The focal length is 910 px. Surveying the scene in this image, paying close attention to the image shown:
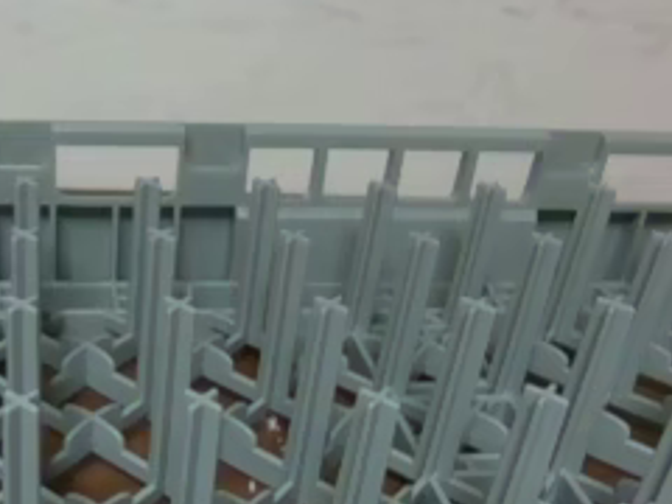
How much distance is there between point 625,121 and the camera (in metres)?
0.666

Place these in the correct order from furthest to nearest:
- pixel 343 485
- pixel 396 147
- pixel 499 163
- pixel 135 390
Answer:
pixel 499 163
pixel 396 147
pixel 135 390
pixel 343 485

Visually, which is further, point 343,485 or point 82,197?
point 82,197

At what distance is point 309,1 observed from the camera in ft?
1.897

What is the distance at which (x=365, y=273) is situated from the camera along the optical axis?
446mm

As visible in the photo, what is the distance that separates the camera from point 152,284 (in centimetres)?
40.6

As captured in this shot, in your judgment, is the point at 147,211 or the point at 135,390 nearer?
the point at 135,390

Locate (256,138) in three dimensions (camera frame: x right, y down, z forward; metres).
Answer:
(-0.040, -0.055, 0.448)

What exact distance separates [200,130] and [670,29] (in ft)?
1.143

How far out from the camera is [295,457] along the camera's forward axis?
1.149 feet

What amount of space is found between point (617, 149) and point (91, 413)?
11.35 inches

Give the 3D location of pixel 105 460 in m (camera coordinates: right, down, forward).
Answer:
(-0.094, 0.086, 0.360)

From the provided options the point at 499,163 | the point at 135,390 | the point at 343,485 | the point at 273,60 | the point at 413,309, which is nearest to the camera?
the point at 343,485

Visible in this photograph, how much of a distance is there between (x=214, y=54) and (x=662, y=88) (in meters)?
0.296

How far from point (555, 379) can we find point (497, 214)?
83 millimetres

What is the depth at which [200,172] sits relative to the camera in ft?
1.453

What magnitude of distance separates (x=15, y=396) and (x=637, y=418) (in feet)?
0.958

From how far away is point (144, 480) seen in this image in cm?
35.2

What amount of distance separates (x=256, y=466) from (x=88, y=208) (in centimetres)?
14.8

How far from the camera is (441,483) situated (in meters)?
0.374

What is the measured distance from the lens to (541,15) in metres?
0.618

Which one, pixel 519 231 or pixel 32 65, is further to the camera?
pixel 32 65

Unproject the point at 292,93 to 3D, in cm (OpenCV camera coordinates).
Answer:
(-3.0, -10.2, 60.3)
